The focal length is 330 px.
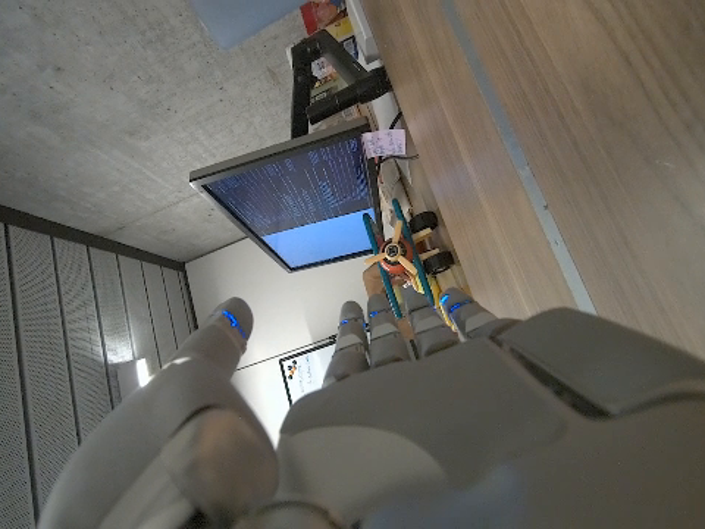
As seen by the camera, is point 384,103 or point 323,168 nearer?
point 323,168

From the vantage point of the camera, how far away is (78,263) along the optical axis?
154.0 cm

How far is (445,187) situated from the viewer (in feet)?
1.56

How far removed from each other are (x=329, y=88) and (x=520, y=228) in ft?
2.71

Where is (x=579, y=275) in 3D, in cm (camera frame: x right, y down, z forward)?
(15.4, 0.8, 24.5)

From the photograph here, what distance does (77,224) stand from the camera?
5.141 feet

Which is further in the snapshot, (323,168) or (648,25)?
(323,168)

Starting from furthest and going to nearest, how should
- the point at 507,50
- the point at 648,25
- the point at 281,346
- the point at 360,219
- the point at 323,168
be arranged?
the point at 281,346 → the point at 360,219 → the point at 323,168 → the point at 507,50 → the point at 648,25

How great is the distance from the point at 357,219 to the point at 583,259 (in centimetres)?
66.5

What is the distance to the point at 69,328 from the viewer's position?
1.39 metres

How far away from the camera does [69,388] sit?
1300mm

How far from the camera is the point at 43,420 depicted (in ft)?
3.81

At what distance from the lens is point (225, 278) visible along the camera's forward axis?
2429 millimetres

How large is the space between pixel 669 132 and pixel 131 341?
213.9 cm

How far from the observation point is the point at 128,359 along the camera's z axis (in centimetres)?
165.2

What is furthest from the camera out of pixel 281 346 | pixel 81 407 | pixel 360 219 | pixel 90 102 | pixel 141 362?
pixel 281 346

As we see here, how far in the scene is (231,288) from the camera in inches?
94.78

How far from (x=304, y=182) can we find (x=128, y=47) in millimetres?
767

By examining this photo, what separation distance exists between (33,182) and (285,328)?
157.2cm

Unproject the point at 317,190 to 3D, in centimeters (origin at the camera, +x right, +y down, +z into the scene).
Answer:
(-8.2, -15.1, 72.9)

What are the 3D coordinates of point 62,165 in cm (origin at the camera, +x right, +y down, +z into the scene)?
(-118.8, -37.3, 121.3)

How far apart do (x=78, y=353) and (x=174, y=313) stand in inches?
29.91
